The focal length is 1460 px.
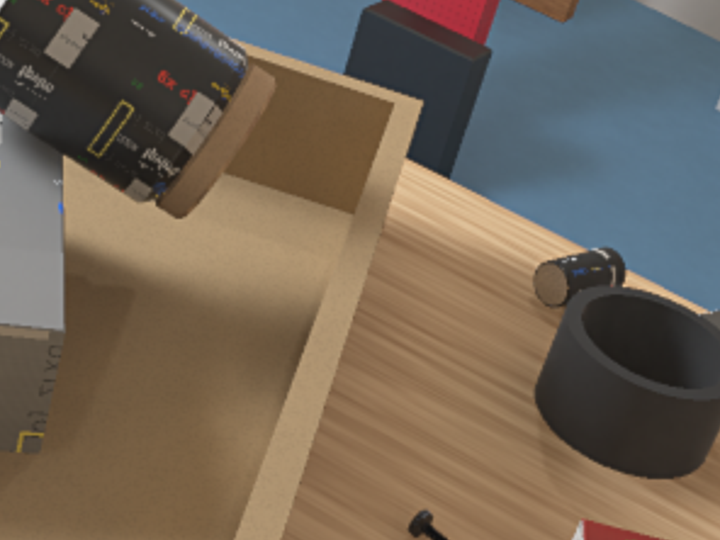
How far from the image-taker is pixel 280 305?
0.72m

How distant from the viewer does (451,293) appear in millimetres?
777

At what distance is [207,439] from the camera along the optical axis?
618 millimetres

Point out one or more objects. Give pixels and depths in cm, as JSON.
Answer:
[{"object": "battery", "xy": [577, 276], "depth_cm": 78.2}]

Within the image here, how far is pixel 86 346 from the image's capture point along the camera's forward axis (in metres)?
0.65

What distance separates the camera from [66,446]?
1.942 feet

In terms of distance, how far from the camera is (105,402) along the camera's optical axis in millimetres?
621

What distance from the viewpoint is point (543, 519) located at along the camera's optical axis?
634 mm

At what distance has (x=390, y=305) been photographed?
750mm

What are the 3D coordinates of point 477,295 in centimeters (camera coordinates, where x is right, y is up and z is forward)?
(6.3, -1.4, 78.2)
